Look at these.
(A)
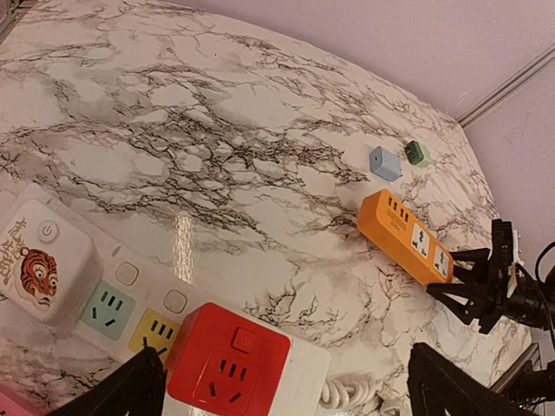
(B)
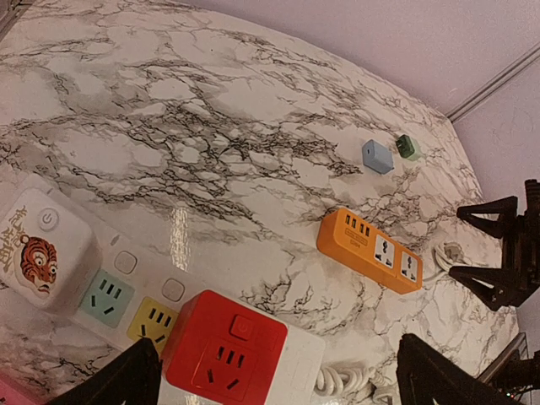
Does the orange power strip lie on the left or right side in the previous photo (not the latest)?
right
